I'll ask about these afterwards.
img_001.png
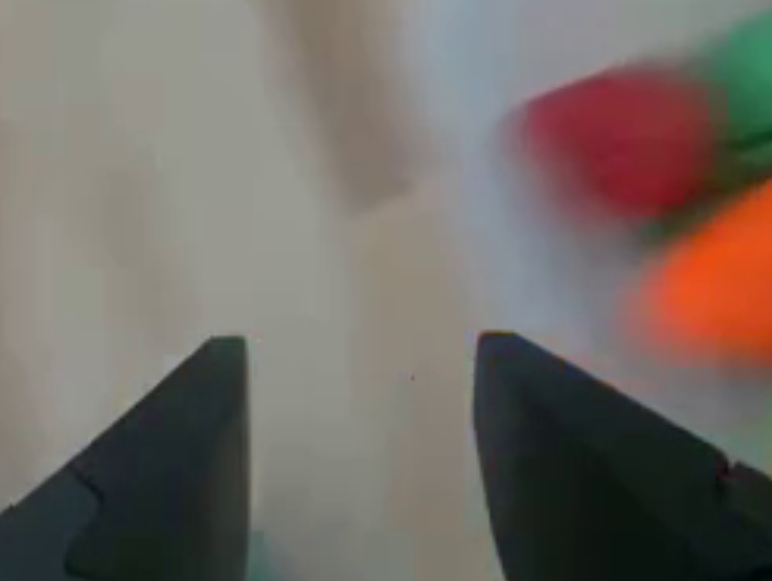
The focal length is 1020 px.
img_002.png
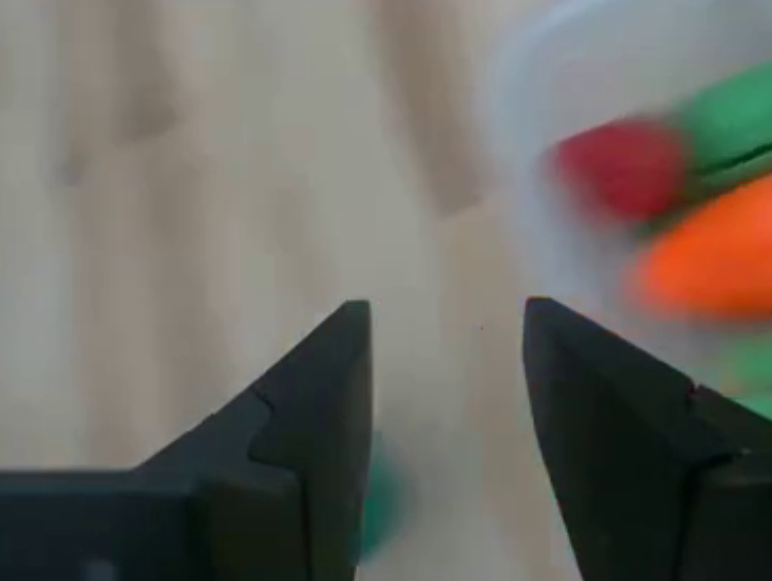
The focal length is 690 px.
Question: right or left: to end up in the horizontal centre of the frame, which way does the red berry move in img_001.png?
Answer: Left

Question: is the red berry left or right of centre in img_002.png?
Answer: Right

